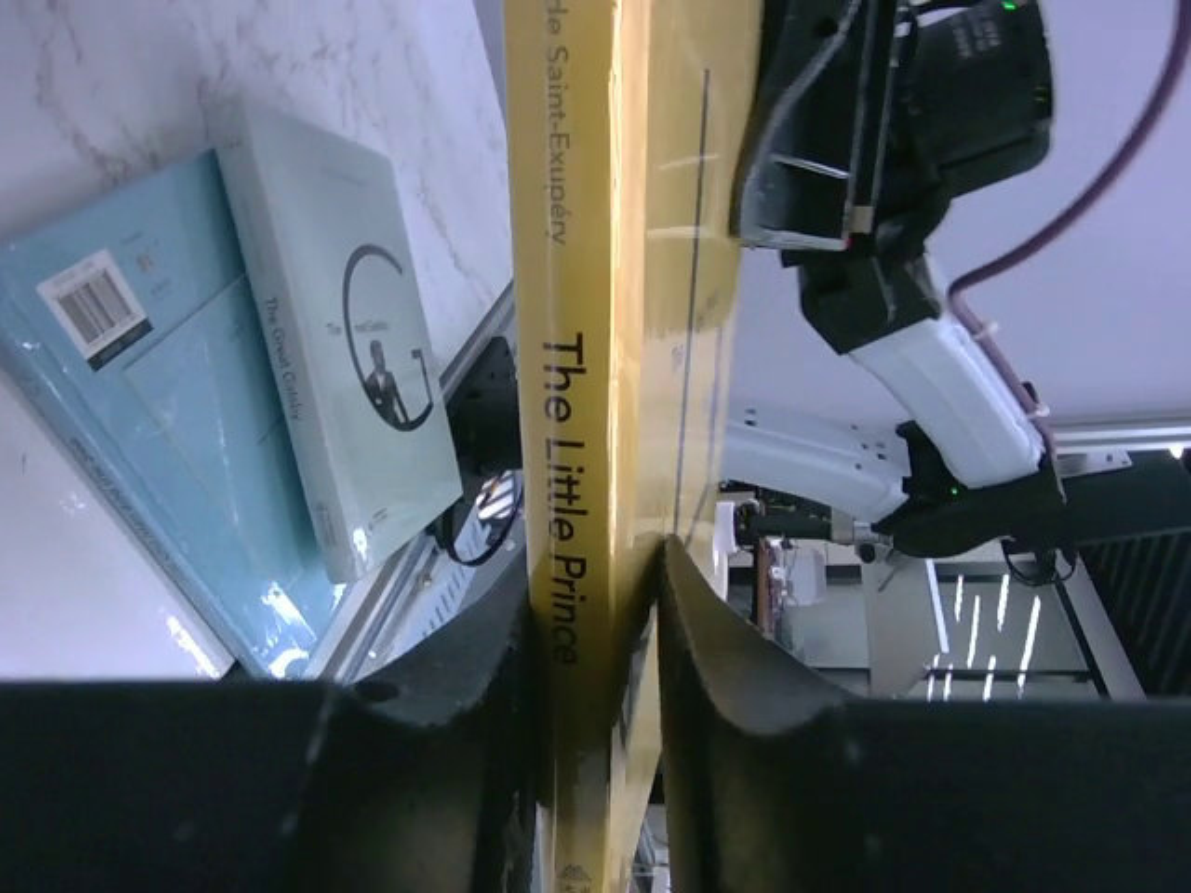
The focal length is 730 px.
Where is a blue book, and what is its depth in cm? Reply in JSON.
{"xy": [134, 345], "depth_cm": 27.1}
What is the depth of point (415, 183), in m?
0.51
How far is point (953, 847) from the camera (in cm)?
3.0
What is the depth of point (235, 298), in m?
0.32
